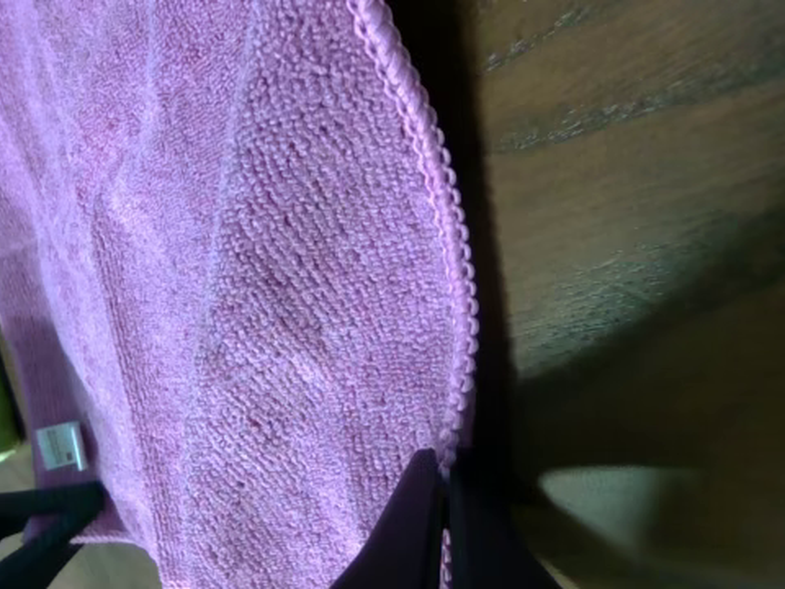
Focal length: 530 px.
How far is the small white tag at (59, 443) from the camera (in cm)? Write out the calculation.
Actual size: about 1.9 cm
Edges: (56, 426), (64, 464)
Apparent size = sqrt((64 - 56)^2 + (464 - 426)^2) = 39 px
Distance = focal length * actual size / apparent size = 530 * 1.9 / 39 = 25.8 cm
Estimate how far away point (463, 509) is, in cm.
7.3
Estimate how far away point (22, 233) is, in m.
0.244
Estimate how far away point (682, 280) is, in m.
0.065
